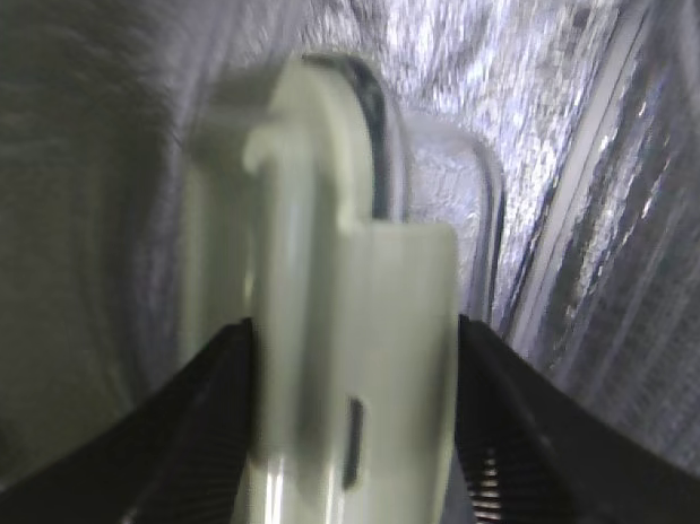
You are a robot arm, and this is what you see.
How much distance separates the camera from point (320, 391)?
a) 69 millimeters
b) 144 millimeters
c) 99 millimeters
c) 99 millimeters
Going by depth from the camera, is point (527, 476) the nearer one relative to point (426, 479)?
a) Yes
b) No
a) Yes
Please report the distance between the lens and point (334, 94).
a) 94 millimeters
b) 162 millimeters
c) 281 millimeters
a) 94 millimeters
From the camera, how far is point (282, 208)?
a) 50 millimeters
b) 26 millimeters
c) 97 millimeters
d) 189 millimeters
c) 97 millimeters
